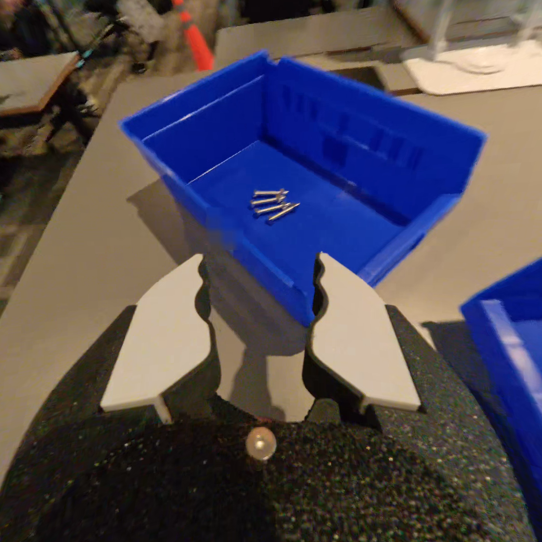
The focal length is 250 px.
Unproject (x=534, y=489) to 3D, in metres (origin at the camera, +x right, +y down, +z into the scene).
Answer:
(0.183, 0.153, 0.174)

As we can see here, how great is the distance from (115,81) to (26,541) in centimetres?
435.1

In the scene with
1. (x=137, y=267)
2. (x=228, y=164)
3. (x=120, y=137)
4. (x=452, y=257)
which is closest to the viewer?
(x=452, y=257)

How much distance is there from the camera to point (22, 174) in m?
2.247

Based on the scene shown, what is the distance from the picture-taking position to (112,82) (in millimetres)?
3085

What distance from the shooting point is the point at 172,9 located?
4246 millimetres

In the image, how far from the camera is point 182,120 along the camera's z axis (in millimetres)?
300

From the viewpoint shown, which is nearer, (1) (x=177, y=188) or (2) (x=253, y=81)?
(1) (x=177, y=188)

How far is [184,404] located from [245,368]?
171 mm

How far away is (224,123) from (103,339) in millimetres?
348

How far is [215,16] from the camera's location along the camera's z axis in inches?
150.88

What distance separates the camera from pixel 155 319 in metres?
0.083

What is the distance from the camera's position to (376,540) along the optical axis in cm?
3.8

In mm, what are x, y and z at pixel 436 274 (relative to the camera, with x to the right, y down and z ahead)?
(171, 5, 261)

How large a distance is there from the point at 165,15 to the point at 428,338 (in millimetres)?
6124

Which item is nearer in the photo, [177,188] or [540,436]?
[540,436]

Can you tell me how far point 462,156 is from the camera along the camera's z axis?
225 millimetres

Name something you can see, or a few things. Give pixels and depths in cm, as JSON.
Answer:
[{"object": "bench", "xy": [75, 269], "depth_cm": 29.6}, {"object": "orange cone", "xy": [195, 44], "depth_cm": 260.4}, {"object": "blue bin", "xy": [366, 247], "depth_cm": 28.3}]
